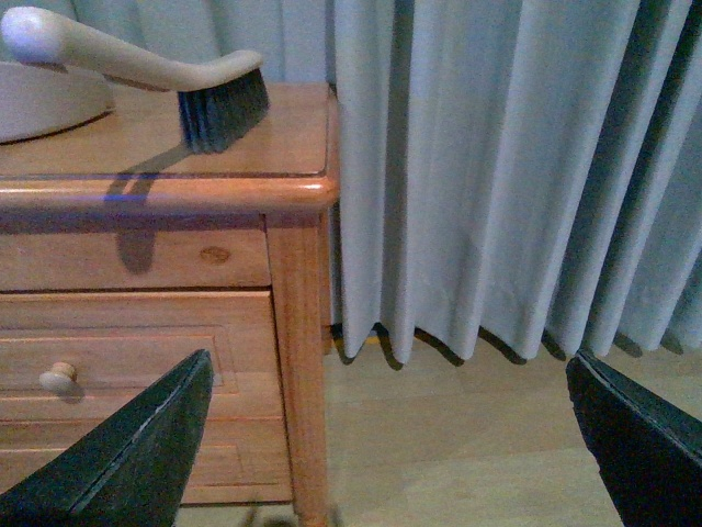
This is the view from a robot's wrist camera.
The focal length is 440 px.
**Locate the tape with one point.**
not visible

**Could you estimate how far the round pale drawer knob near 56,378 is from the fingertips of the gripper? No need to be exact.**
0.39 m

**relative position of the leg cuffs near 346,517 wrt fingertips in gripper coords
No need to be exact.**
leg cuffs not visible

